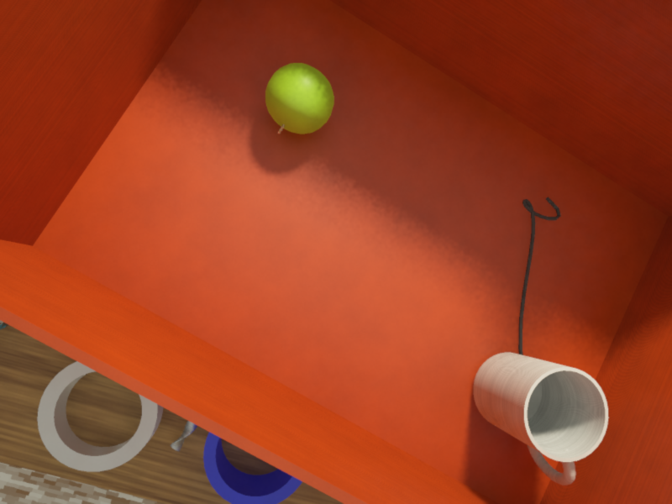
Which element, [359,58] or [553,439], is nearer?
[553,439]

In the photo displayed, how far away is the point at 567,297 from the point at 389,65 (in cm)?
33.4

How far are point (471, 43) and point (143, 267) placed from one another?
0.399 m

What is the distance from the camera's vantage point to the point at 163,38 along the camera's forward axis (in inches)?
17.76

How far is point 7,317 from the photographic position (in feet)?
0.757

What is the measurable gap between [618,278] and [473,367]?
20.7cm

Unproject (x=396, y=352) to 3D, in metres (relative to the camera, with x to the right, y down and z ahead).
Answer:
(0.065, 0.107, 0.479)

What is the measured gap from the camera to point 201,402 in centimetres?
25.9

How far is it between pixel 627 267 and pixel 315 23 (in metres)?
0.456

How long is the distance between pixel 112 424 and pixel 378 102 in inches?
16.99

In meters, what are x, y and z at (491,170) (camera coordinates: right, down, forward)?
(0.178, -0.094, 0.513)

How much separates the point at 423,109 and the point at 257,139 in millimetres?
190

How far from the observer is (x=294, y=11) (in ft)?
1.627

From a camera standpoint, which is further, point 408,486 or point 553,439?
point 553,439

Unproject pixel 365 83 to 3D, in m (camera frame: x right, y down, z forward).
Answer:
(0.033, -0.188, 0.501)

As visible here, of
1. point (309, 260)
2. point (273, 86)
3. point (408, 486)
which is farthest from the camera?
point (309, 260)

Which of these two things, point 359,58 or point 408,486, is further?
point 359,58

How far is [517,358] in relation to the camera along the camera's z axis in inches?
17.92

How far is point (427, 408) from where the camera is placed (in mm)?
478

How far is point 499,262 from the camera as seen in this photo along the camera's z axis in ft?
1.656

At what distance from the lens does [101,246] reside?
44.5cm

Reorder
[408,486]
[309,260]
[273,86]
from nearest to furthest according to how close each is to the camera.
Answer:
[408,486] → [273,86] → [309,260]

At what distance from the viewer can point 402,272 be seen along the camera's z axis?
487 mm
